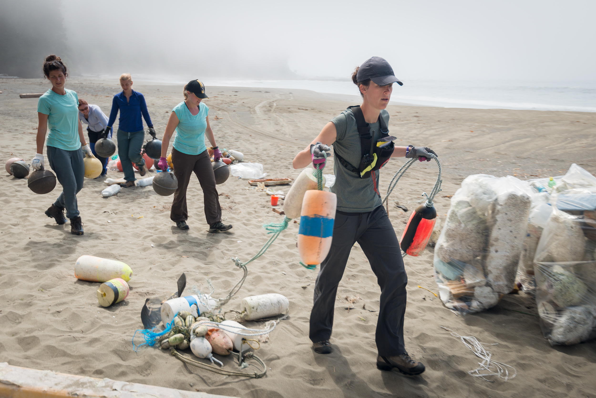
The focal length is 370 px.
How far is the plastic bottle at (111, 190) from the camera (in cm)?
660.9
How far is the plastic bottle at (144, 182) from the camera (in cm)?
717.2
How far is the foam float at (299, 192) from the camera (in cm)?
248.6
